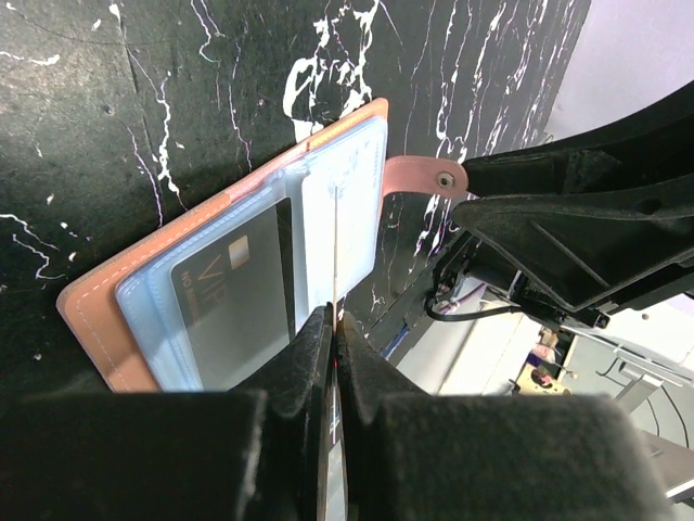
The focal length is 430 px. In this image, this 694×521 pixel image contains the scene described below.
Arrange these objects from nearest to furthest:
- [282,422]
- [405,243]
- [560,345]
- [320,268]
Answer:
[282,422], [320,268], [405,243], [560,345]

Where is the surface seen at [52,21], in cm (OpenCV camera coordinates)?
(-5.7, -4.8, 8.4)

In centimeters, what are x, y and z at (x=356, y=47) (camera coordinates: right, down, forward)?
(0.7, -8.6, 16.8)

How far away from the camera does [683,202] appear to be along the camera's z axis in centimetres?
16.7

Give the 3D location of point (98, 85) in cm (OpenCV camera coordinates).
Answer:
(-5.5, -4.0, 9.6)

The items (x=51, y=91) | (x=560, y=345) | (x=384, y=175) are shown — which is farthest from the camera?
(x=560, y=345)

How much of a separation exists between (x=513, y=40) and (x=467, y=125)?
7.7 centimetres

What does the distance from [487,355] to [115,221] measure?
0.891 metres

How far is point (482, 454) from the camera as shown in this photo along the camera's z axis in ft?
0.101

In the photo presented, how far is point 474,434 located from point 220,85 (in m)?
0.121

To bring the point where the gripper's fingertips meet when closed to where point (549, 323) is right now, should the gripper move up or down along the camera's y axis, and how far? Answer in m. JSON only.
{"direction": "down", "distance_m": 0.044}

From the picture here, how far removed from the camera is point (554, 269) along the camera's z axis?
0.718 feet

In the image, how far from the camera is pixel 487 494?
1.14 inches

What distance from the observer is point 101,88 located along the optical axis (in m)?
0.097

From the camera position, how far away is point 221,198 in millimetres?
137

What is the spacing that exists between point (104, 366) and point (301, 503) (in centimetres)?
8.5

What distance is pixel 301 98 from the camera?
15.4 cm

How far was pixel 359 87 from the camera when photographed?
0.594 ft

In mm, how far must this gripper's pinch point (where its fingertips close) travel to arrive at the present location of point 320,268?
55

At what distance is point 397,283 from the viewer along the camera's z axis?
0.345 meters

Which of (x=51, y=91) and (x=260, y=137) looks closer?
(x=51, y=91)

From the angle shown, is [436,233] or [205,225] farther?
[436,233]

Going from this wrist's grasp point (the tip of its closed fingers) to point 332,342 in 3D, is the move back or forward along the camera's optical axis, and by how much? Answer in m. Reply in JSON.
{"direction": "back", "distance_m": 0.034}

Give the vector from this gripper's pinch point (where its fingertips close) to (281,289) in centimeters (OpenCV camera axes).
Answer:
(-2.3, -0.8, 3.1)

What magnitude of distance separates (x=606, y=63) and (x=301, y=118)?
1.926ft

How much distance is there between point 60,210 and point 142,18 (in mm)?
49
